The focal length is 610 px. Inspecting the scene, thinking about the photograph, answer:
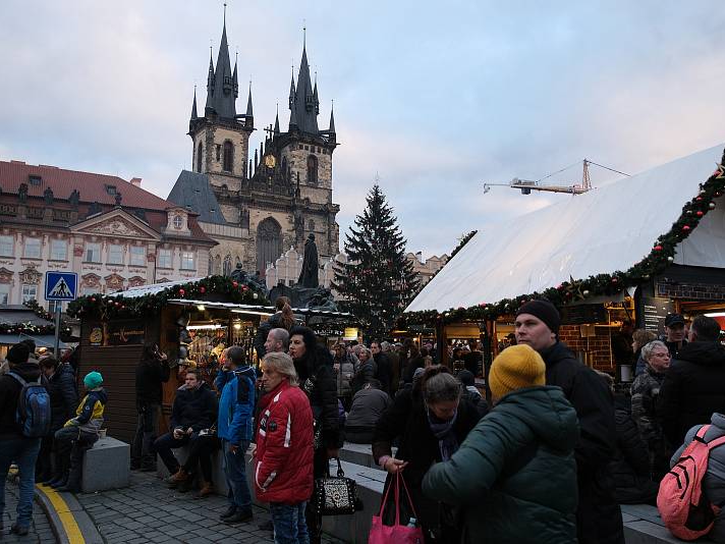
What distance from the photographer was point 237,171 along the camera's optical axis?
78877 mm

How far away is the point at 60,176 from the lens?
51607 millimetres

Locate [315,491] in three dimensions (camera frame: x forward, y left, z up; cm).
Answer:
(468, 36, -168)

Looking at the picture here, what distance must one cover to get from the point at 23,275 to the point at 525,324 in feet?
159

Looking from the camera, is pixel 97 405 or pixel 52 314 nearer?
pixel 97 405

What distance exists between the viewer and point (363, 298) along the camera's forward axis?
114 feet

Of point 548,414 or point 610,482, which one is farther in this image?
point 610,482

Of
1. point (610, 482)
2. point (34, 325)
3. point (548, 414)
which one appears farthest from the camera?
point (34, 325)

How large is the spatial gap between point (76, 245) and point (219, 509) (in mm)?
44824

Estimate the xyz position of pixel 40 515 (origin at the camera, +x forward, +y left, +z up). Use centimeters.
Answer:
(694, 363, -275)

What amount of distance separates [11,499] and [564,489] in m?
7.88

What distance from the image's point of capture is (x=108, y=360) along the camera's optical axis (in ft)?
38.2

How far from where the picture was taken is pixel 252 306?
1149 centimetres

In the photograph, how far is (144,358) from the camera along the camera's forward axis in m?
10.1

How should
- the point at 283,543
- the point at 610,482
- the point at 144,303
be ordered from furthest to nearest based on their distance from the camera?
the point at 144,303, the point at 283,543, the point at 610,482

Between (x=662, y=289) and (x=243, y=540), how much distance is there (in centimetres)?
759

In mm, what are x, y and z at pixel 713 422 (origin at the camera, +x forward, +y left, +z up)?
(3559, -2061, -883)

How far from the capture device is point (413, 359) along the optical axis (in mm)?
10620

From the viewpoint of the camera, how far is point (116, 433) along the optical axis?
1110cm

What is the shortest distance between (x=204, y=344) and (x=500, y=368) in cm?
1141

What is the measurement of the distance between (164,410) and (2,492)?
450 centimetres

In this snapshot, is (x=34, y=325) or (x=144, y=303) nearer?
(x=144, y=303)

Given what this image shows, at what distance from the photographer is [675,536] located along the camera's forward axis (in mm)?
3654
